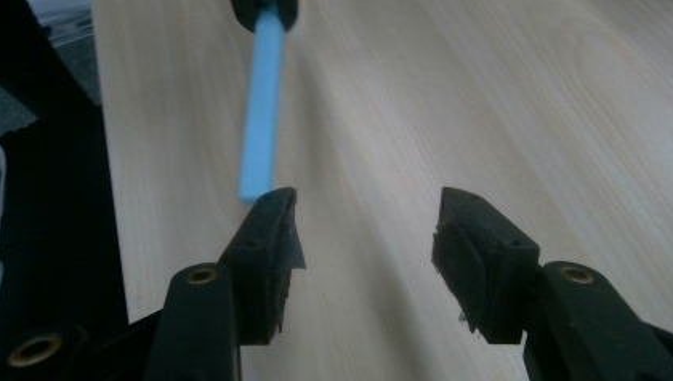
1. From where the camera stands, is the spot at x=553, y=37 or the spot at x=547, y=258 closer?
the spot at x=547, y=258
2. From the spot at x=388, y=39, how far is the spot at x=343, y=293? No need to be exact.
about 13 cm
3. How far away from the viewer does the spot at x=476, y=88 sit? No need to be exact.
about 17 cm
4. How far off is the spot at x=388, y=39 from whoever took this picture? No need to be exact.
about 19 cm
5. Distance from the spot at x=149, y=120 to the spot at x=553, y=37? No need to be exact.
about 22 cm
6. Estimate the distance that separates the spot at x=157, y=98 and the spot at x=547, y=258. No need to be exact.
about 20 cm
